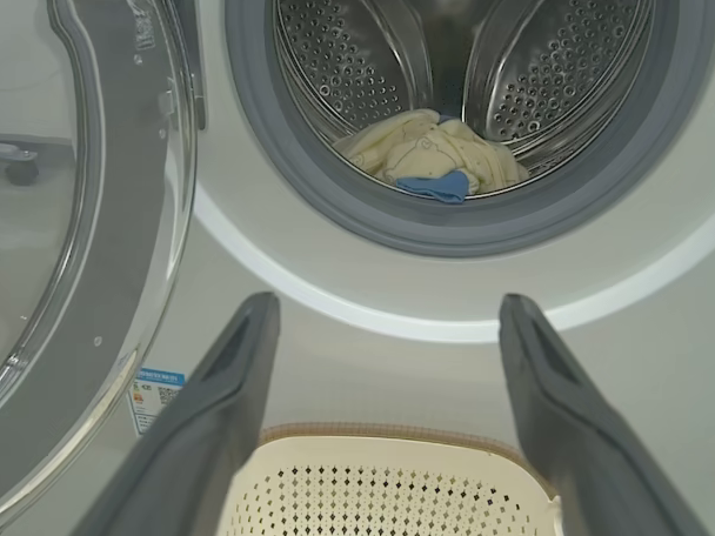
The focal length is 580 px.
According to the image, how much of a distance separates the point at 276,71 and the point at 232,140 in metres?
0.064

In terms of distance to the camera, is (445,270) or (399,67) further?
(399,67)

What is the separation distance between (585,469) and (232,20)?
1.242ft

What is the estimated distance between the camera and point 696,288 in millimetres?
423

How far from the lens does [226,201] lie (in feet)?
1.511

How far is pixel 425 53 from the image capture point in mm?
693

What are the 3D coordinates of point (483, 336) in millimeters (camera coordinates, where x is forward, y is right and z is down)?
(485, 107, 58)

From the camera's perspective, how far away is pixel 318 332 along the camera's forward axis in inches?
19.83

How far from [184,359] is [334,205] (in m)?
0.215

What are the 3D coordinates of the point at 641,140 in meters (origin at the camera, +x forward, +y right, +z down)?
(0.383, 0.197, -0.088)

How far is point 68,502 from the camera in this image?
604 mm

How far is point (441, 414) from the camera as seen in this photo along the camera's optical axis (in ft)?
1.765

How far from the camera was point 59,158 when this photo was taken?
29.5 cm

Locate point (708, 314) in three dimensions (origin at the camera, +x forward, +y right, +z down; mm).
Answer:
(435, 273, 37)

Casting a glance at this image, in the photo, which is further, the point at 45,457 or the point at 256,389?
the point at 45,457

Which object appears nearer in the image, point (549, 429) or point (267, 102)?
point (549, 429)

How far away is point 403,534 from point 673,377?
0.937 feet

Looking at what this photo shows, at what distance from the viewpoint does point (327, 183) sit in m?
0.443

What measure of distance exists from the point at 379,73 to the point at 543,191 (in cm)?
31.0

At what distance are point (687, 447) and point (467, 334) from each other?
237 millimetres

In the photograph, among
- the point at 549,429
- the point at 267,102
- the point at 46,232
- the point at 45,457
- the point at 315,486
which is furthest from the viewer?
the point at 315,486

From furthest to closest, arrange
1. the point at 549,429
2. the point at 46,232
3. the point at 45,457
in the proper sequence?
the point at 46,232
the point at 45,457
the point at 549,429

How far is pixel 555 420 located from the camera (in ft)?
0.258
